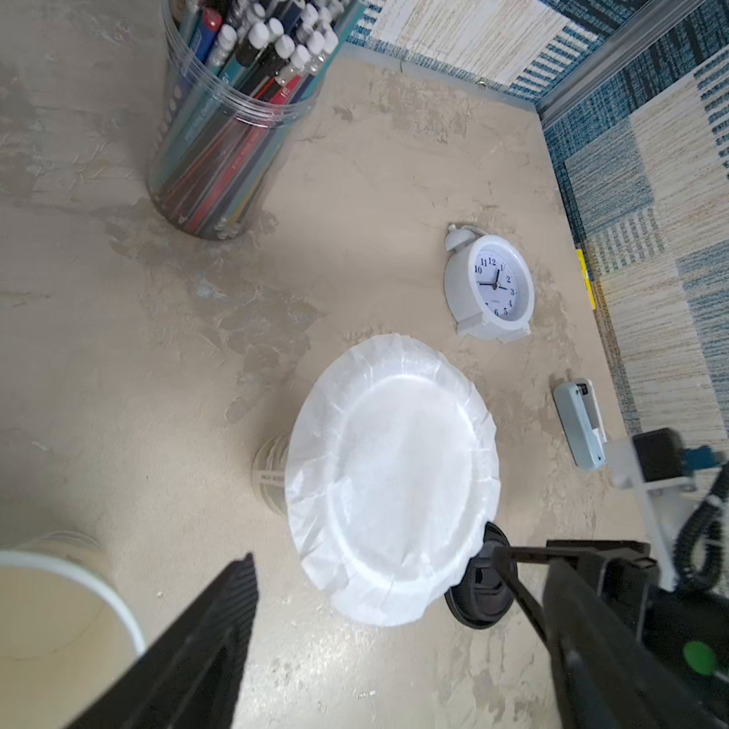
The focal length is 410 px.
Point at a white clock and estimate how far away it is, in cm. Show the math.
Position in the image: (487, 271)
Opposite edges: (488, 338), (491, 234)
Span in pixels = √((491 - 488)² + (338 - 234)²) = 104 px
Actual span ≈ 11.0 cm
Distance from the camera = focal length · actual span / span in pixels = 410 · 11.0 / 104 = 43.4 cm
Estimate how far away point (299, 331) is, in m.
0.351
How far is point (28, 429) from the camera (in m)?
0.245
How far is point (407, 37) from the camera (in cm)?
49.0
